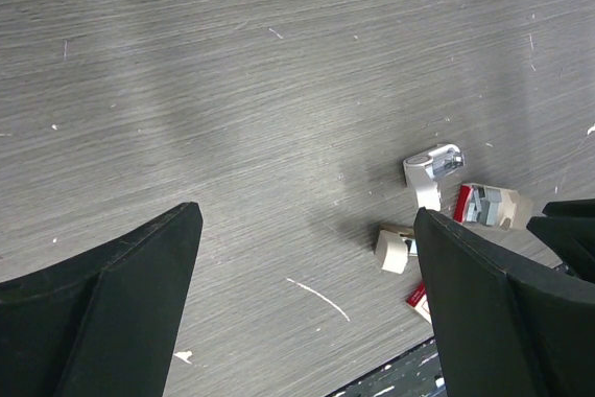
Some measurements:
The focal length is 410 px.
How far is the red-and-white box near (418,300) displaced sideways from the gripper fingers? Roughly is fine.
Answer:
right 10 cm
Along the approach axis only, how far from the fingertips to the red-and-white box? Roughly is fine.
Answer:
7 cm
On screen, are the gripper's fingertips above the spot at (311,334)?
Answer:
yes
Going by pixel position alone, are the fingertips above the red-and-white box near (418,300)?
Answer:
yes
